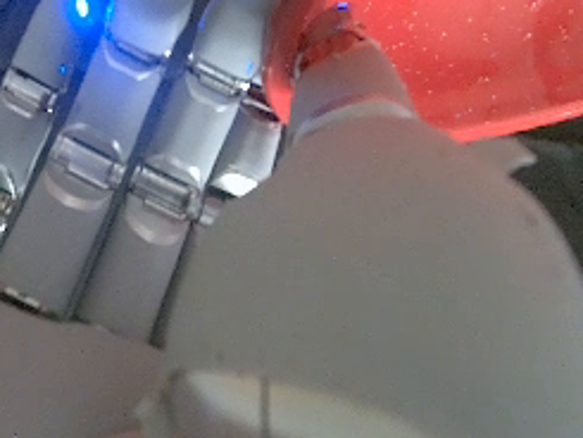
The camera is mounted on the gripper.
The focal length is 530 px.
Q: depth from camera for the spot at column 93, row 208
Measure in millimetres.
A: 106mm
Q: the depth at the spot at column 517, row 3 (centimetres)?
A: 18.2cm
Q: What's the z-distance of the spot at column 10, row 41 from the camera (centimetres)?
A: 43.1cm
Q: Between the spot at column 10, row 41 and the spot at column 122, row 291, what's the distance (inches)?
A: 16.6in
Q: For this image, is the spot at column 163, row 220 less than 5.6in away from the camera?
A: yes
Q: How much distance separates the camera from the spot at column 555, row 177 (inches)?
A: 21.1in
